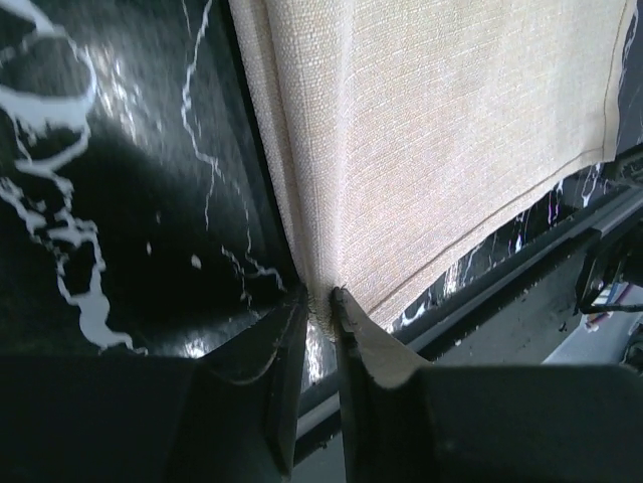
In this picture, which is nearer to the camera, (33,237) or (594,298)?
(33,237)

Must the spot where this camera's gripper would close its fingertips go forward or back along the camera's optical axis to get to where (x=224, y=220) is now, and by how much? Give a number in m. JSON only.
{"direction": "back", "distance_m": 0.027}

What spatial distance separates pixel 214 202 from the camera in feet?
0.386

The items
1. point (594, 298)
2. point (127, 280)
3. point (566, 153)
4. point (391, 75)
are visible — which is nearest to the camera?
point (127, 280)

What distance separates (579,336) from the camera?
1.480 ft

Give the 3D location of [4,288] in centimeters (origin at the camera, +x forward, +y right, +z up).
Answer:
(9.2, -7.6, -1.0)

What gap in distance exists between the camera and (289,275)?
147mm

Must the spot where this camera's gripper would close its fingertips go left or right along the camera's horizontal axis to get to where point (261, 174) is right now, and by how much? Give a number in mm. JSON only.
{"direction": "left", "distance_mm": 18}

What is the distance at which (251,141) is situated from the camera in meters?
0.118

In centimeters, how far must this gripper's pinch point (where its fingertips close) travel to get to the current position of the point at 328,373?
5.2

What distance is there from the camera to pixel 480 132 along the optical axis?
7.29 inches

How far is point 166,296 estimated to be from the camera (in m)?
0.118

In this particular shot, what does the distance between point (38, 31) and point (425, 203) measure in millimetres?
145

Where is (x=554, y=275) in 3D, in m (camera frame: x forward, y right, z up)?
(0.326, 0.194, -0.025)

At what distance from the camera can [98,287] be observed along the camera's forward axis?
105mm

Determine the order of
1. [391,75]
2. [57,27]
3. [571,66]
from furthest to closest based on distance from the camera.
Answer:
[571,66], [391,75], [57,27]

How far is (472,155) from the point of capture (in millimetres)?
187

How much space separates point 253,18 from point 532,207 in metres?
0.225

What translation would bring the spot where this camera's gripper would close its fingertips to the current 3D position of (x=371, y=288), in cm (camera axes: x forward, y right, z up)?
(2.1, 2.3, 0.1)

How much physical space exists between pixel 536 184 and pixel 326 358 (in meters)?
0.167

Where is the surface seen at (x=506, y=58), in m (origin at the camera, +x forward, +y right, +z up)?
(0.178, 0.084, 0.085)

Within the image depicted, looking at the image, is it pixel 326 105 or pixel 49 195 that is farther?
pixel 326 105

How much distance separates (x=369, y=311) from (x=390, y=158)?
66 mm

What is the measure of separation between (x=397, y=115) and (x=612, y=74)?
203mm

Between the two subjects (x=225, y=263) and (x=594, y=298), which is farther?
(x=594, y=298)

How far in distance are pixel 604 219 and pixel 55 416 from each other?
1.522 feet

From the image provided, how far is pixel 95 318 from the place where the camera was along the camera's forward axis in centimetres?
10.8
